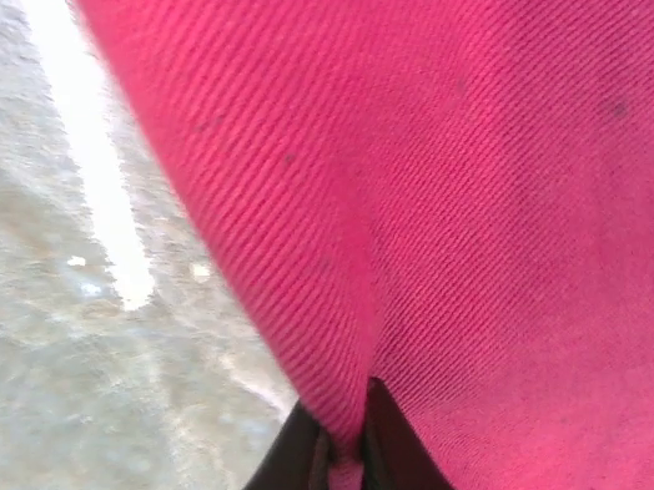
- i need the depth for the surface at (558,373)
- 12.6 centimetres.
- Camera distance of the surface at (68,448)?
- 14.0 centimetres.
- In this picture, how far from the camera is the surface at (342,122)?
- 9.2 centimetres.
